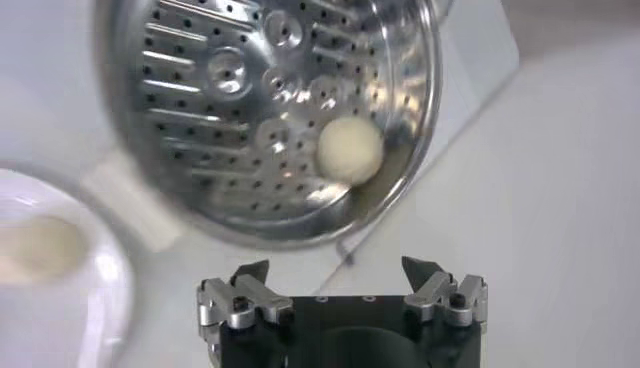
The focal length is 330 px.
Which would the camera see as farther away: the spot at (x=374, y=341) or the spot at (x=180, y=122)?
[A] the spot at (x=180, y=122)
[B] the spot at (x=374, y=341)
[A] the spot at (x=180, y=122)
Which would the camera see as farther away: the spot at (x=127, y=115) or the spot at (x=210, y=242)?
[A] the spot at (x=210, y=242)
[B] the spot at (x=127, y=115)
[A] the spot at (x=210, y=242)
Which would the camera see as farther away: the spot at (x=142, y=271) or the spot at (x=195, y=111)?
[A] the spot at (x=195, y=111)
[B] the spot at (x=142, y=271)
[B] the spot at (x=142, y=271)
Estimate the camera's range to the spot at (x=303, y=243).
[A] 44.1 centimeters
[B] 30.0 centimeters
[B] 30.0 centimeters
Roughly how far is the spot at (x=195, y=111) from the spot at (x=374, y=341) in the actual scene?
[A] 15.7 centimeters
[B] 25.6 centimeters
[B] 25.6 centimeters
